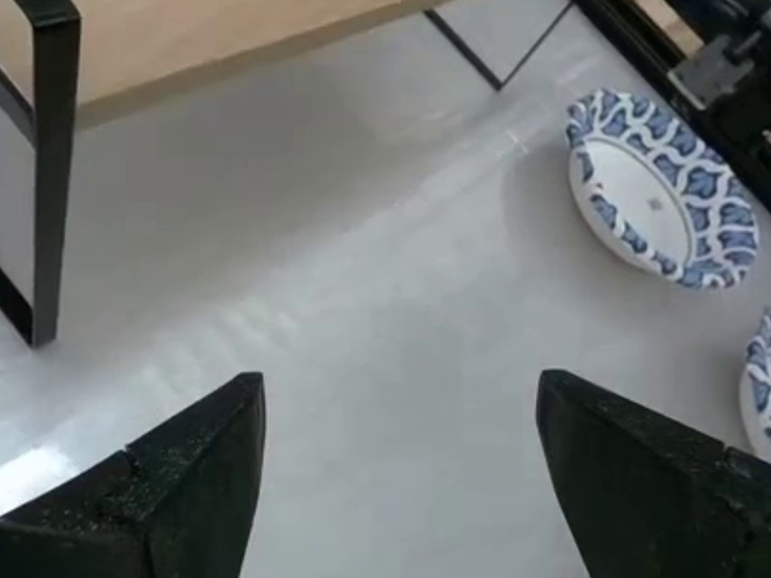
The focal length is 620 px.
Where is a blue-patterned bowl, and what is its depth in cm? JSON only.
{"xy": [665, 206], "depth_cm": 55.1}
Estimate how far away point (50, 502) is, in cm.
6.2
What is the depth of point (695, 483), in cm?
6.5
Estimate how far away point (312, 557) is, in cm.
28.4
